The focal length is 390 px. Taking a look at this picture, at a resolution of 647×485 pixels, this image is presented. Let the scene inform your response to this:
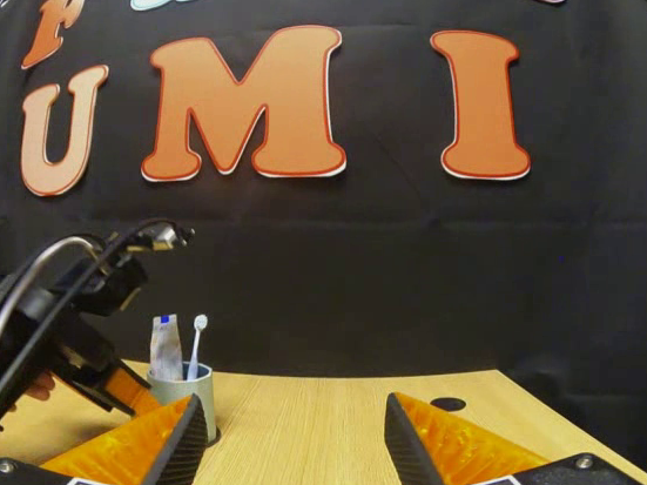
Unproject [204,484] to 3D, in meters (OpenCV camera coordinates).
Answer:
(-0.106, 0.263, 0.277)

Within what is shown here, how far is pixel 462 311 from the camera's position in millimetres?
608

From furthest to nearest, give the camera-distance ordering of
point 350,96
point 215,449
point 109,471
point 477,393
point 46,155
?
point 46,155 > point 350,96 > point 477,393 > point 215,449 > point 109,471

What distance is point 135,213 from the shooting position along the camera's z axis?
2.117 ft

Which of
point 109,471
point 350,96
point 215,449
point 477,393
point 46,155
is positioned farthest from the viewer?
point 46,155

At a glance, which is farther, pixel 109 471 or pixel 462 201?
pixel 462 201

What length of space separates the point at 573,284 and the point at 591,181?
21.1 centimetres

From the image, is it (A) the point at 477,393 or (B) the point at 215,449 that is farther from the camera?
(A) the point at 477,393

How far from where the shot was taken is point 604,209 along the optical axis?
1.793ft

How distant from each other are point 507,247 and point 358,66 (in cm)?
43.0

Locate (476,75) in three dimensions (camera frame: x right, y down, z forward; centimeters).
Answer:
(27.1, -32.4, 56.0)

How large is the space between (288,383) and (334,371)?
0.287ft

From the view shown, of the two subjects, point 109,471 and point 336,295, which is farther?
point 336,295

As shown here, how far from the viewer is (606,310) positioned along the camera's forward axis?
55.7cm

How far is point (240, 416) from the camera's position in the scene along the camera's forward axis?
45.3 centimetres

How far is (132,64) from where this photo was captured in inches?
25.32

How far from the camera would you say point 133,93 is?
0.639 meters

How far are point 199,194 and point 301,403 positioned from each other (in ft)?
1.399

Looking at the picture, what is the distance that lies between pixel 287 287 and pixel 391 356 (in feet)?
0.753

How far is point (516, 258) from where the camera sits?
0.584m

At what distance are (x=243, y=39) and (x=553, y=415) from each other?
34.45 inches

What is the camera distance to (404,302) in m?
0.615

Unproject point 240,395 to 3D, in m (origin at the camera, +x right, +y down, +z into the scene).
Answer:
(-0.124, 0.267, 0.527)
